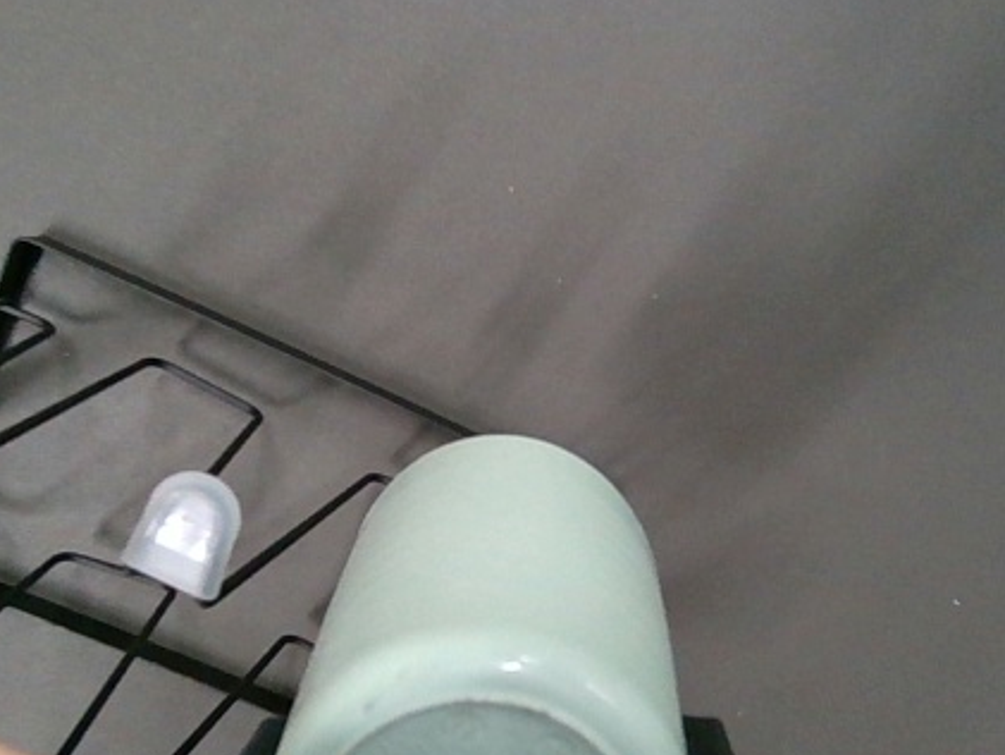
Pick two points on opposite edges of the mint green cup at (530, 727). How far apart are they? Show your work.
Physical span ≈ 5.1 cm
Edge pixels: (287, 727), (679, 727)
Span in the image = 679 - 287 = 392 px
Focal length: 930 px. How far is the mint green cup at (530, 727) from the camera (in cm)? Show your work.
Depth = focal length × physical span / span in the image = 930 × 5.1 / 392 = 12.1 cm
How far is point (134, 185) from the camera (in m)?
0.32
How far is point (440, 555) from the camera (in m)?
0.14
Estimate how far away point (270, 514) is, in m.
0.34
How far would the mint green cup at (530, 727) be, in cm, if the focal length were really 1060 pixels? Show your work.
Depth = focal length × physical span / span in the image = 1060 × 5.1 / 392 = 13.8 cm
